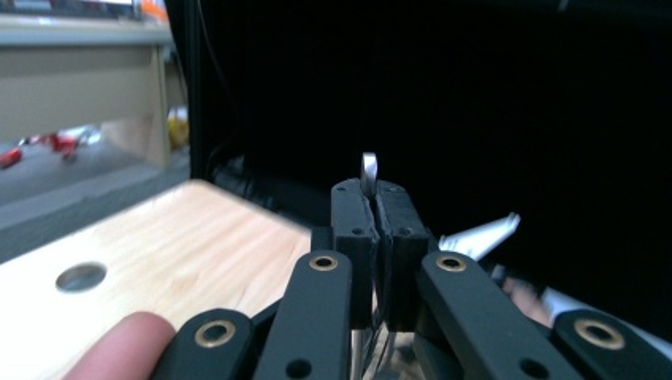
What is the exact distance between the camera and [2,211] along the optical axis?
145.9 cm

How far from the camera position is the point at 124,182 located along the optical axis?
1785 mm

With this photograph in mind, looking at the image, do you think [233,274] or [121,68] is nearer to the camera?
[233,274]

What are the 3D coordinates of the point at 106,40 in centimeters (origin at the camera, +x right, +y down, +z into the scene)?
(-98.2, -64.4, 146.3)

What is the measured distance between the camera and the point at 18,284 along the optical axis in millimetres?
386

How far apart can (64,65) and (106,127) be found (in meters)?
0.835

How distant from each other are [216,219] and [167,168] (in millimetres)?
1645

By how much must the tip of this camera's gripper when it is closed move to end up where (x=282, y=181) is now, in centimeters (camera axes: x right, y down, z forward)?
(-26.7, -5.1, 156.0)

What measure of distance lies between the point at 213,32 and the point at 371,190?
1449 millimetres

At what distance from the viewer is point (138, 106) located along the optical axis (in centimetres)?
172.7

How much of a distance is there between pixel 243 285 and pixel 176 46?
1292mm

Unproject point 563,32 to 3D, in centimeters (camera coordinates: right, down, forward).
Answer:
(45.2, -31.5, 67.8)

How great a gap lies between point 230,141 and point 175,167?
560 mm

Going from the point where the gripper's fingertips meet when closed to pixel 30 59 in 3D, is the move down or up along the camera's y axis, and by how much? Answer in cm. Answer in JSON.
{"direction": "up", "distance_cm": 49.7}

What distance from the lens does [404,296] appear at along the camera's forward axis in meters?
0.083

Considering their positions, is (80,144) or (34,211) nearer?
(34,211)

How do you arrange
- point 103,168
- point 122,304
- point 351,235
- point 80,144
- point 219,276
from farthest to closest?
point 80,144 → point 103,168 → point 219,276 → point 122,304 → point 351,235

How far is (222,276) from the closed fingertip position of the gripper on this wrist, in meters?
0.377

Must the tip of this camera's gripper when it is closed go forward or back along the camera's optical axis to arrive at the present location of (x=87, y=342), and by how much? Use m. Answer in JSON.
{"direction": "forward", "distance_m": 0.226}

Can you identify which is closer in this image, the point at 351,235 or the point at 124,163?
the point at 351,235

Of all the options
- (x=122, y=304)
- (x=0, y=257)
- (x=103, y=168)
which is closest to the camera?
(x=122, y=304)

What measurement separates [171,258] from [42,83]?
138.1 cm

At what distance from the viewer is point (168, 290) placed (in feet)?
1.343

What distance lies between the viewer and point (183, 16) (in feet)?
4.303

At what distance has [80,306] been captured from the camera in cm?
37.2

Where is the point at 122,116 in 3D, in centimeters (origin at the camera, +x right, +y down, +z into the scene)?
(-104.5, -36.3, 167.5)

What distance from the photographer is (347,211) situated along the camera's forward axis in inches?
3.61
